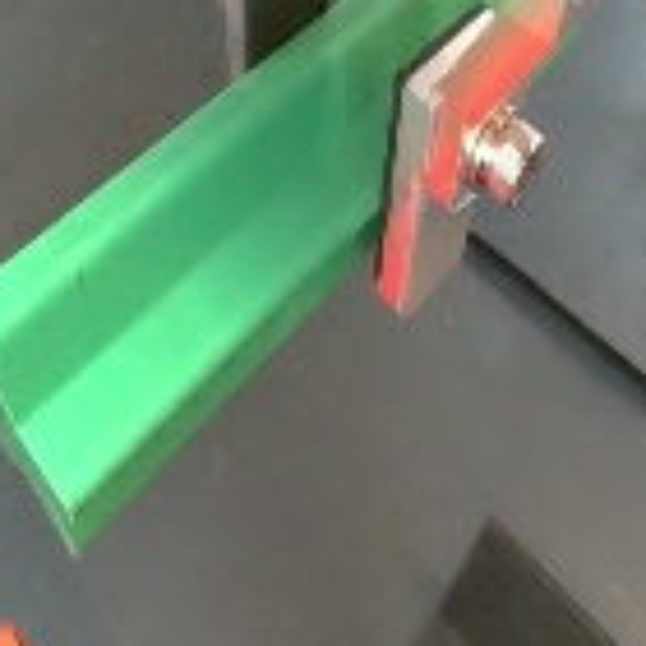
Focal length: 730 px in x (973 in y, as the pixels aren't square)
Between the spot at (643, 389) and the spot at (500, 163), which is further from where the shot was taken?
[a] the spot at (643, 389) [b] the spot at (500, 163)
a
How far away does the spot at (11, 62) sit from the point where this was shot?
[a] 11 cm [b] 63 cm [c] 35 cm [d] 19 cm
c
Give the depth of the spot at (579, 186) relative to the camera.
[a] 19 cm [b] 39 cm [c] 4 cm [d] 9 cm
b
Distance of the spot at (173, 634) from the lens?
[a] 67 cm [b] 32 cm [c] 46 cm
b
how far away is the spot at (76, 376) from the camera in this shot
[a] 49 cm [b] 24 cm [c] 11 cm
c
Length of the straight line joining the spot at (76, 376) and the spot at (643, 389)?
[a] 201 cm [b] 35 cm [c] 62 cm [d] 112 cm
b
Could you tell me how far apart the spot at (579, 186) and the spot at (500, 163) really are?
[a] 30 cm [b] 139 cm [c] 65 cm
a
